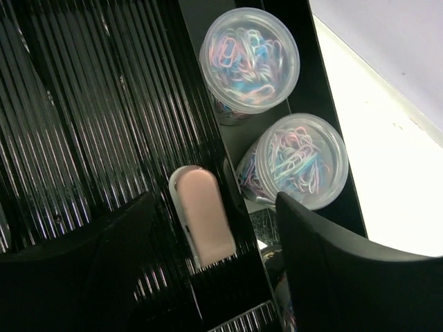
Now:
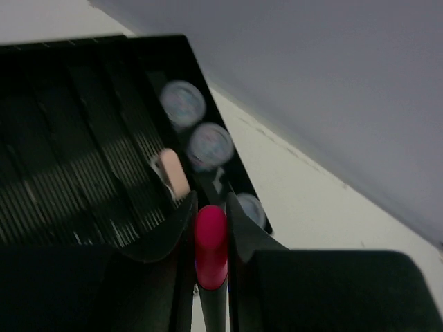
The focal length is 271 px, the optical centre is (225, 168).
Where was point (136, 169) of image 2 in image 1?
[138, 189]
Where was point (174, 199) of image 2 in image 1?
[200, 266]
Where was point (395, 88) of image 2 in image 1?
out of view
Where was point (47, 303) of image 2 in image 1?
on the gripper
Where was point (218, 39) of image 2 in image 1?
out of view
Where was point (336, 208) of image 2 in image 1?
out of view
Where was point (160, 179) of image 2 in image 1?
[180, 219]
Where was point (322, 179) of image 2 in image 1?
out of view
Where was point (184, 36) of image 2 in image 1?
out of view
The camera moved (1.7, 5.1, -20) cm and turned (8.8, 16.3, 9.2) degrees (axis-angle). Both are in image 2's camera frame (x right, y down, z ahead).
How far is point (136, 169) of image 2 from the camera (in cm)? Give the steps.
Same point in image 1: (138, 189)
Lens distortion: small
With the camera's turn undone = (138, 189) rotated by (-8.8, -16.3, -9.2) degrees = (47, 262)
Shift in y = 262 − 169 = 93 px
Pixels from centre = 262 − 168 = 94 px
Depth = (focal length × move down − pixels from centre × move ahead) ÷ shift = (271 × 5.1 − 94 × (-20)) ÷ 93 = (1382.1 − (-1880)) ÷ 93 = 3262.1 ÷ 93 = 35.1 cm
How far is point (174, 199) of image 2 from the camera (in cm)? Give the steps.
Same point in image 1: (200, 266)
Lens distortion: small
With the camera's turn undone = (200, 266) rotated by (-8.8, -16.3, -9.2) degrees = (136, 335)
Shift in y = 335 − 199 = 136 px
Pixels from centre = 335 − 168 = 167 px
Depth = (focal length × move down − pixels from centre × move ahead) ÷ shift = (271 × 5.1 − 167 × (-20)) ÷ 136 = (1382.1 − (-3340)) ÷ 136 = 4722.1 ÷ 136 = 34.7 cm
